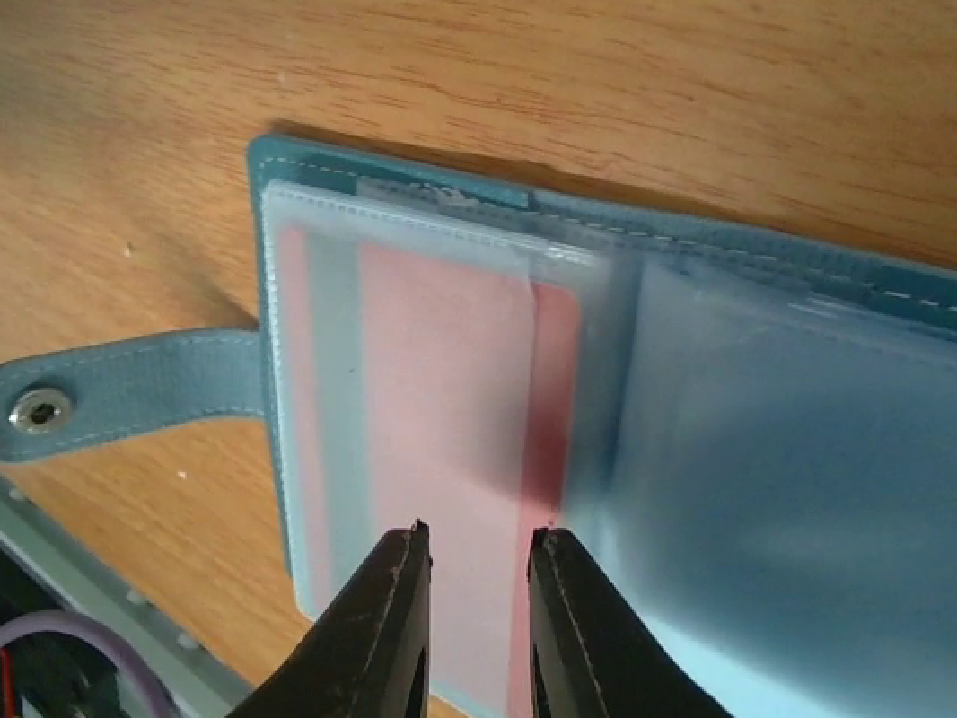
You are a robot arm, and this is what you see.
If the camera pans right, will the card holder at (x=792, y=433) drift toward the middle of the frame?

yes

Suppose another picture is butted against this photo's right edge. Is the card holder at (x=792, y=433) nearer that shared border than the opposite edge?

yes

